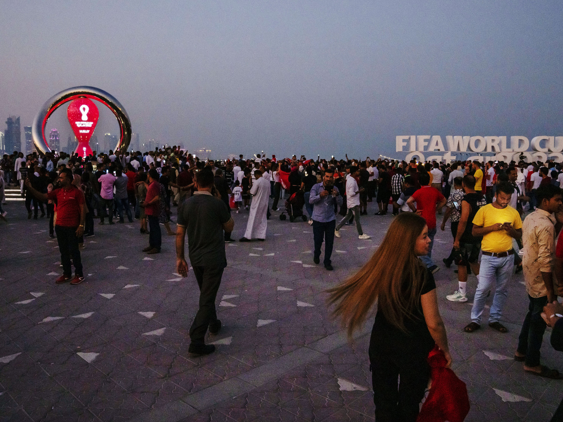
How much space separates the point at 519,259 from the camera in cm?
776

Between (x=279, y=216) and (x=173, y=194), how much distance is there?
628 cm

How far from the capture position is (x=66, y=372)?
449 cm

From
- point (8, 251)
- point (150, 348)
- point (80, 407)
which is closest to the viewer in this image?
point (80, 407)

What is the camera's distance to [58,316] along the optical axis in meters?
6.02

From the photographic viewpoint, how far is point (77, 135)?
1151 inches

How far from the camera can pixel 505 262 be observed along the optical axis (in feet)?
17.1

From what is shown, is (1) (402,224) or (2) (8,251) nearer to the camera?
(1) (402,224)

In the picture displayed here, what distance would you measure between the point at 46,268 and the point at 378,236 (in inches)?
291

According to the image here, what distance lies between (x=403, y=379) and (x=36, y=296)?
5.95m

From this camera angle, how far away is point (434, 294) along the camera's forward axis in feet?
8.55

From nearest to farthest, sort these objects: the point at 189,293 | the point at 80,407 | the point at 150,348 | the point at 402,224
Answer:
the point at 402,224, the point at 80,407, the point at 150,348, the point at 189,293

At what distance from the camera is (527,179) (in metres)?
18.5

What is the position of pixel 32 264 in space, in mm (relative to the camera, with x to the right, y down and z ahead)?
(-4580, 985, 8820)

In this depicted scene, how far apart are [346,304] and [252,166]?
18.5 meters

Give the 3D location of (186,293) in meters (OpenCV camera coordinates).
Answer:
(-1.38, 1.20, 6.97)

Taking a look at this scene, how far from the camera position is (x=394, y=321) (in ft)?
8.48

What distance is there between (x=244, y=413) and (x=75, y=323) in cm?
300

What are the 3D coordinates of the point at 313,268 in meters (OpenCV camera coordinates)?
(0.56, 1.03, 8.55)

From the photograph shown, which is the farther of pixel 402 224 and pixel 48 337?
pixel 48 337

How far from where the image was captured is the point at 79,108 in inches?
1129

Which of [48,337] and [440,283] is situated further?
[440,283]

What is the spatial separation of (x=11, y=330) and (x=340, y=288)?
453cm
